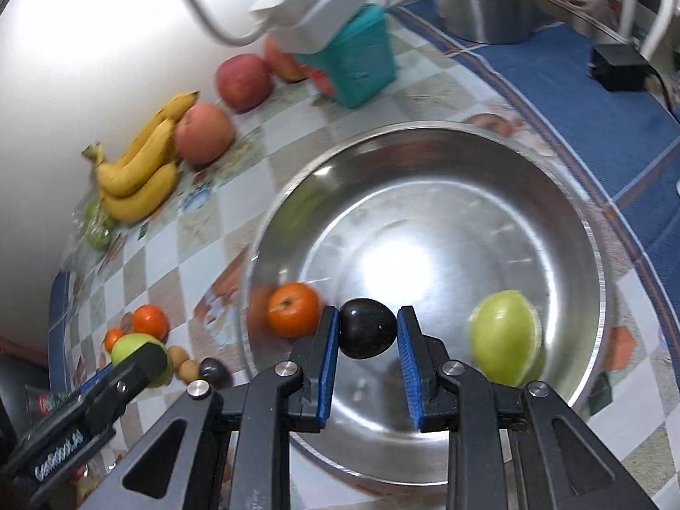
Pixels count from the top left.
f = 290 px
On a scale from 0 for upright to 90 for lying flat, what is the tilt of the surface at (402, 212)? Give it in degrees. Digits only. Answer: 90
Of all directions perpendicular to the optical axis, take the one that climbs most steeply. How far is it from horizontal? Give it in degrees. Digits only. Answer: 28
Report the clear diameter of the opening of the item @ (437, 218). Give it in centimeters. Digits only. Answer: 21.7
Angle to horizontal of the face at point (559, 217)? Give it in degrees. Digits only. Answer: 59
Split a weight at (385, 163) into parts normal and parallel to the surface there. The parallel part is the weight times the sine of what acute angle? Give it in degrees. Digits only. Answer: 53
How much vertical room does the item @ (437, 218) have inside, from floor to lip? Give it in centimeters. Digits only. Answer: 3.2
